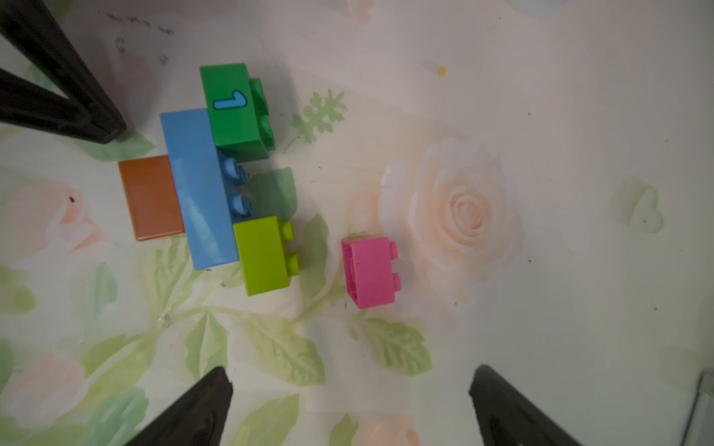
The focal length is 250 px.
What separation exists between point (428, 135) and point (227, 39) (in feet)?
0.422

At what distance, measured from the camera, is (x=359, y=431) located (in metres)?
0.160

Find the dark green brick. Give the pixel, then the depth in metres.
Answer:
[232, 111], 0.113 metres

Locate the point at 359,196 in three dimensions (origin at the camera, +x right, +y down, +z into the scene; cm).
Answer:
(0.6, -2.1, 15.5)

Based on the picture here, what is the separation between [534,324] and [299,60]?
0.752 feet

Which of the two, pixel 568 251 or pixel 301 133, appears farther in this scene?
pixel 568 251

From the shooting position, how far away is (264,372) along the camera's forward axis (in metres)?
0.148

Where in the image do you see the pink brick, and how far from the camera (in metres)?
(371,271), 0.129 metres

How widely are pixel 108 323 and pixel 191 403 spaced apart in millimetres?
101

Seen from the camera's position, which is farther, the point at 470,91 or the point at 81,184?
the point at 470,91

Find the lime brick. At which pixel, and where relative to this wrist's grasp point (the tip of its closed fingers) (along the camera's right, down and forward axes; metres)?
(261, 254), offset (-0.042, -0.041, 0.021)

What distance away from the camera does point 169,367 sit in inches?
5.47

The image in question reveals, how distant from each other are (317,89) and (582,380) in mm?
274

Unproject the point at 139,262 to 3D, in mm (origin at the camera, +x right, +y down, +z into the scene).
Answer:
(-114, 15, 135)

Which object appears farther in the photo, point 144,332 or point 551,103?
point 551,103

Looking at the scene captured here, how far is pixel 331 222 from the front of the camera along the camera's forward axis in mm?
152

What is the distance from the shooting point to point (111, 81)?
0.426 ft

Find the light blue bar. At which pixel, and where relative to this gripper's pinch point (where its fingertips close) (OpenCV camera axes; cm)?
[196,189], offset (-6.9, -6.9, 1.5)

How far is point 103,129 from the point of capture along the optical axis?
12.1cm

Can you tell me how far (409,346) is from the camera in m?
0.164

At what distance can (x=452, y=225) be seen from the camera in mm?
167
